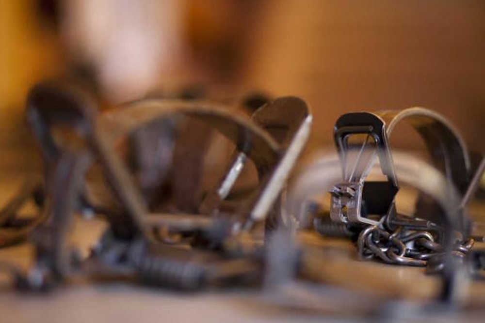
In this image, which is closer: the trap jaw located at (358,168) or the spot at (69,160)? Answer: the spot at (69,160)
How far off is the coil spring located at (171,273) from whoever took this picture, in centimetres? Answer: 69.3 centimetres
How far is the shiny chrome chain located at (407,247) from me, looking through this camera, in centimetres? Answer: 81.6 centimetres
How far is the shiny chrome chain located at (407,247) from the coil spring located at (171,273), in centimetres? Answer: 20.3 centimetres
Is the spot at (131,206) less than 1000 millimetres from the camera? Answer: yes
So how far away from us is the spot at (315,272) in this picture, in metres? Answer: 0.720 metres
